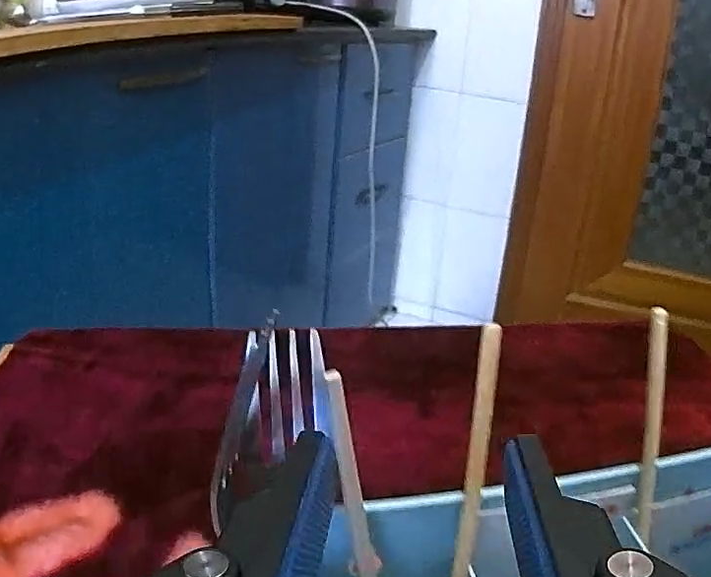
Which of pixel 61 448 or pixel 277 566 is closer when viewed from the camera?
pixel 277 566

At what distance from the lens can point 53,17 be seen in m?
0.789

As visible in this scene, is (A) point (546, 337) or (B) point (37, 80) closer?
(A) point (546, 337)

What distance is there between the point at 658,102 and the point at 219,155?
93.1cm

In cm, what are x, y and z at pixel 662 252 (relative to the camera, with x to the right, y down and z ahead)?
(71.9, -8.6, 130.5)

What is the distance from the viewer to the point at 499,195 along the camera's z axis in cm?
148.9

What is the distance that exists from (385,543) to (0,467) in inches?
9.49

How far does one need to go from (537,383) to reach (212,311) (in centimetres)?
66.5

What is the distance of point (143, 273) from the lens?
2.603 ft

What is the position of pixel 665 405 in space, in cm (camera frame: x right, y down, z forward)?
(21.7, 8.3, 38.4)

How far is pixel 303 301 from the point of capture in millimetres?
1246

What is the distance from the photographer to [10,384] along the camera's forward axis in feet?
1.163

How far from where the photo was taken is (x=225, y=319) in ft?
3.287

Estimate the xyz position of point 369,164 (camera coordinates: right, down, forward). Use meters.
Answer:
(0.030, -0.278, 1.357)

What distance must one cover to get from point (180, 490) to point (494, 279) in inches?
53.94

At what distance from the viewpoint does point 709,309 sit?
1294 mm

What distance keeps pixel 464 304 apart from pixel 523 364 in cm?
123.3

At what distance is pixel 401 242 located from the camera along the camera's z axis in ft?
5.457

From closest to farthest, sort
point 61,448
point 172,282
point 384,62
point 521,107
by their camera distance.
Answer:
point 61,448, point 172,282, point 384,62, point 521,107

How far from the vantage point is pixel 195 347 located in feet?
1.369

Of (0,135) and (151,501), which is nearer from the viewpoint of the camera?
(151,501)

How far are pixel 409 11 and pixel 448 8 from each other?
10.3 cm

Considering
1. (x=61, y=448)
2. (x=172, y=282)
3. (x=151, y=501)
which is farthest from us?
(x=172, y=282)
